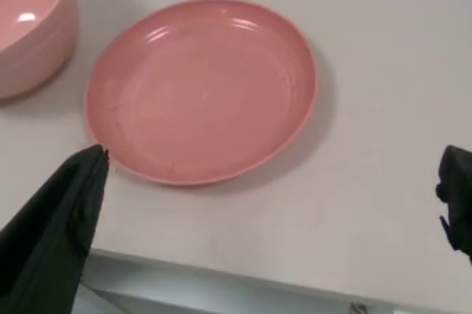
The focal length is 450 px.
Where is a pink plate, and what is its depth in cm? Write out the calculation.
Position in the image: (200, 95)
Opposite edges: (86, 91), (315, 91)
Size in the image = 315 - 86 = 229 px
Physical size ≈ 16.6 cm
Distance from the camera = focal length * physical size / size in the image = 450 * 16.6 / 229 = 32.6 cm
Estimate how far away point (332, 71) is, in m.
0.335
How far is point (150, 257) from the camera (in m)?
0.278
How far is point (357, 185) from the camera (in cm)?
28.7
